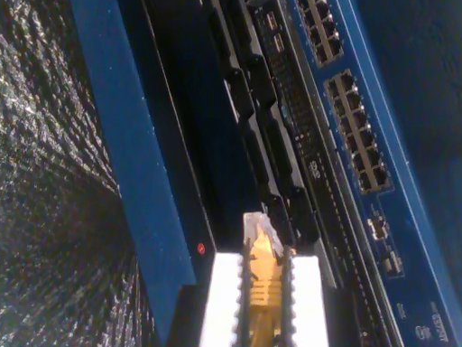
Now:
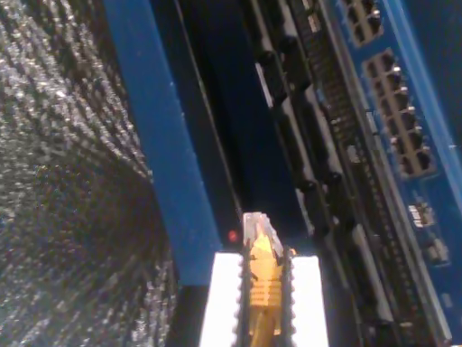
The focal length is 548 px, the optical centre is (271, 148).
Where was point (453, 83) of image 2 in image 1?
[409, 102]
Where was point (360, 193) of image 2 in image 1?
[321, 208]
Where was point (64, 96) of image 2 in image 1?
[33, 112]
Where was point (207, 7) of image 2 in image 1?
[178, 24]
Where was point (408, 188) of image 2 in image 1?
[366, 202]
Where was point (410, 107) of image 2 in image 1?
[368, 125]
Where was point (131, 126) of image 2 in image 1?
[100, 141]
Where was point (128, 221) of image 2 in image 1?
[96, 235]
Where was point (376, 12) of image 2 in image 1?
[337, 34]
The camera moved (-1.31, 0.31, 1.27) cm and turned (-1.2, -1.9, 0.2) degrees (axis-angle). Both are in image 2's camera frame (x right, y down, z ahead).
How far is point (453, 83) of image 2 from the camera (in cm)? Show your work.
Same point in image 1: (409, 102)
Lens distortion: small
Corrected for the turn = (409, 102) rotated by (1.2, 1.9, -0.2) degrees = (429, 89)
Shift in x = 429 - 453 = -24 px
Pixels from centre = 429 - 271 = 158 px
Depth = (focal length × move right - pixels from centre × move ahead) / shift = (548 × (-1.31) - 158 × 1.27) / (-24) = (-717.88 - 200.66) / (-24) = -918.54 / (-24) = 38.3 cm
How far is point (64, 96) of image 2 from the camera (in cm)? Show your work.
Same point in image 1: (33, 112)
Lens distortion: small
Corrected for the turn = (33, 112) rotated by (1.2, 1.9, -0.2) degrees = (54, 102)
Shift in x = 54 - 64 = -10 px
Pixels from centre = 54 - 271 = -217 px
Depth = (focal length × move right - pixels from centre × move ahead) / shift = (548 × (-1.31) - (-217) × 1.27) / (-10) = (-717.88 - (-275.59)) / (-10) = -442.29 / (-10) = 44.2 cm
